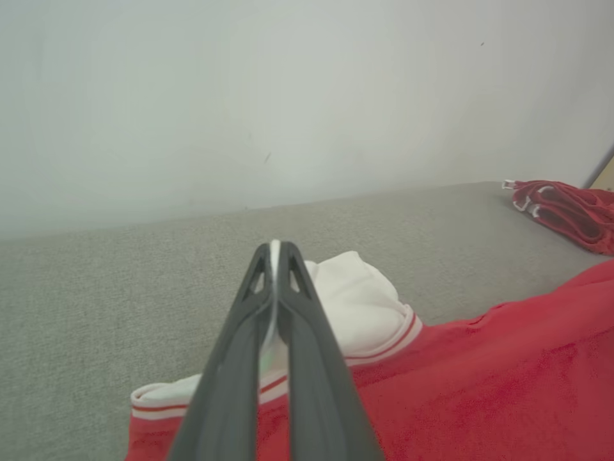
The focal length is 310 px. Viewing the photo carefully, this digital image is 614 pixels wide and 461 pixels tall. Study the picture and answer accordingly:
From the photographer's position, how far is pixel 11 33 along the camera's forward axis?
0.877ft

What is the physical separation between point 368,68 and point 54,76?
1.370 ft

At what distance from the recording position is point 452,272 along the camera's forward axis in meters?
0.308

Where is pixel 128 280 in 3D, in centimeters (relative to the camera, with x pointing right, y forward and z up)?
(-13.5, 21.9, -3.7)

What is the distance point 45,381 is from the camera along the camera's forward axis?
0.148 meters

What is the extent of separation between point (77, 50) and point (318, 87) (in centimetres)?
30.7

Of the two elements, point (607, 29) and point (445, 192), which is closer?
point (445, 192)

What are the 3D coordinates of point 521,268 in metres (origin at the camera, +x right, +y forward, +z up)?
(0.222, 0.341, -0.040)

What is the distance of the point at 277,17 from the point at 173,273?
34.2 cm

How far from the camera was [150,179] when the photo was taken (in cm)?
41.6

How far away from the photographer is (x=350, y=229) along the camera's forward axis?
34.0 centimetres

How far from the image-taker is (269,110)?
0.450 meters

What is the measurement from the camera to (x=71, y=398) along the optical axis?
144 mm

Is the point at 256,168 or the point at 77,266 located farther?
the point at 256,168

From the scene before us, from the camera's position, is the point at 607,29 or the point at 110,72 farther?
the point at 607,29

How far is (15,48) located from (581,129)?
1.224 m

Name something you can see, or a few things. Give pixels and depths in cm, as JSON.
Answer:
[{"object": "pale wall", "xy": [181, 95], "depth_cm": 38.1}]

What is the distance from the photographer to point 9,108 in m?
0.295
